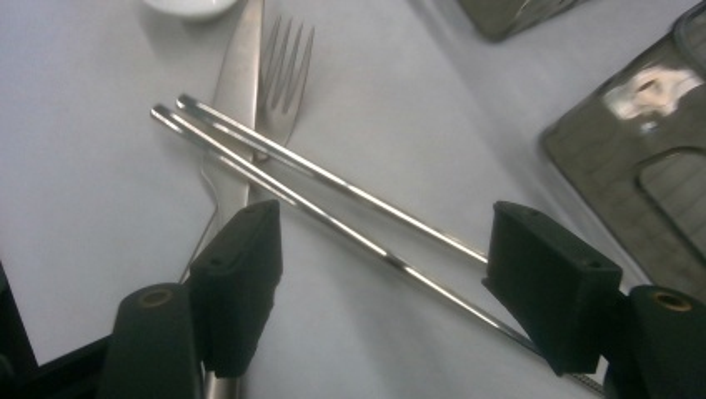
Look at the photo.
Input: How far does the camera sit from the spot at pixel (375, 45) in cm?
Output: 18.9 cm.
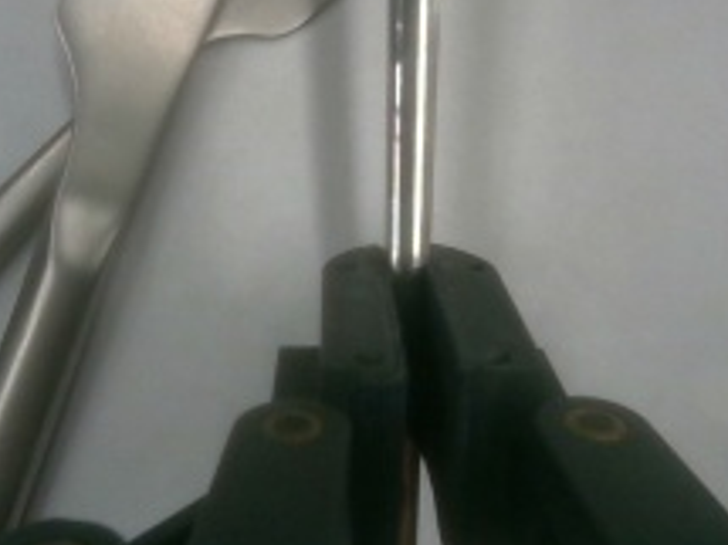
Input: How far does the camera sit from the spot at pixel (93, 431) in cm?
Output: 11.8 cm.
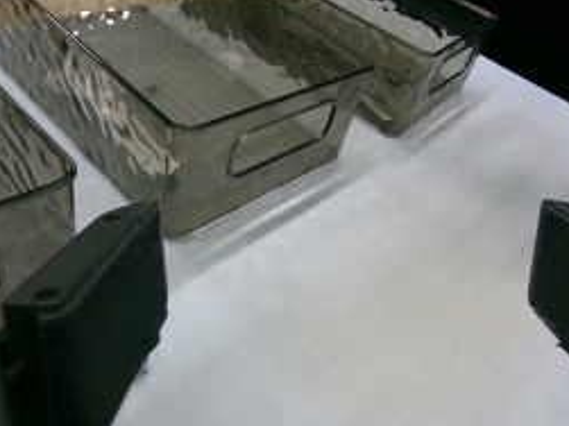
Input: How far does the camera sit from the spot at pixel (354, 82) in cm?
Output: 29.7 cm.
